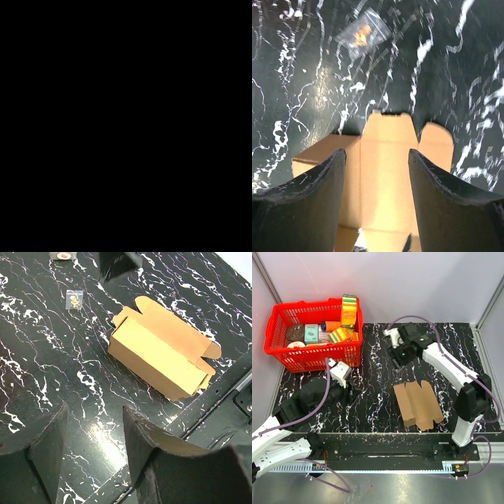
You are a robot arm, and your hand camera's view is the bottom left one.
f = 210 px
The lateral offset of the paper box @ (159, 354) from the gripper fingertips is 11.2 centimeters right.
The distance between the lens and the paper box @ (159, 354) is 36.3 centimeters.
